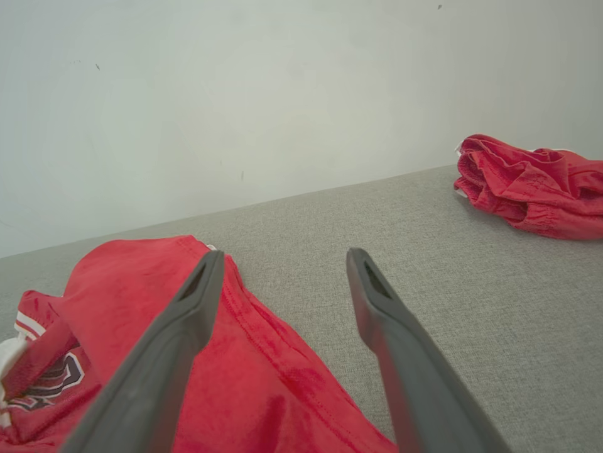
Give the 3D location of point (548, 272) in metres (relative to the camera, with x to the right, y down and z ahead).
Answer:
(0.185, 0.034, 0.228)

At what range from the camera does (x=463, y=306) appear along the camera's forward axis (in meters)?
0.217

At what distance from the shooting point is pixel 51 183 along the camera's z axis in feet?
2.098

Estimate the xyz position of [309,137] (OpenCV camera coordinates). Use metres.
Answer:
(0.014, -0.164, 0.587)

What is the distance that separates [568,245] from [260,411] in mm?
271

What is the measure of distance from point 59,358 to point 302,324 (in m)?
0.186

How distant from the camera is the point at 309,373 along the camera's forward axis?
18.2 centimetres

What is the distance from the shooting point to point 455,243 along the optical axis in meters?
0.276

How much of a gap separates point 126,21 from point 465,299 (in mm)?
634

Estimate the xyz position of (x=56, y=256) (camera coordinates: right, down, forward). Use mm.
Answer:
(-362, 44, 441)

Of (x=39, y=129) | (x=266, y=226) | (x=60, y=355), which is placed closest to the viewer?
(x=60, y=355)

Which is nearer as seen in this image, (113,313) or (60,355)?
(113,313)

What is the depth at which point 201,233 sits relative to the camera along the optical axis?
40.4 centimetres

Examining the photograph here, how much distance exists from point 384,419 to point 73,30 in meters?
0.711

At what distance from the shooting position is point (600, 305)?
0.197 metres

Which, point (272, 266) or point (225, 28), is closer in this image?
point (272, 266)

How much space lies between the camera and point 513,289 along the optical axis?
220 mm

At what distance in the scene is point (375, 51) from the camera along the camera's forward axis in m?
0.527

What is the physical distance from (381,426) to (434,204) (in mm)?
250

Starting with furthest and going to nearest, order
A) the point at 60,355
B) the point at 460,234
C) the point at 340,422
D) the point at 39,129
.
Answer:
1. the point at 39,129
2. the point at 460,234
3. the point at 60,355
4. the point at 340,422

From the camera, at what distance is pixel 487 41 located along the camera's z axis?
516 millimetres

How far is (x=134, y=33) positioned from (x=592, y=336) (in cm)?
68.9
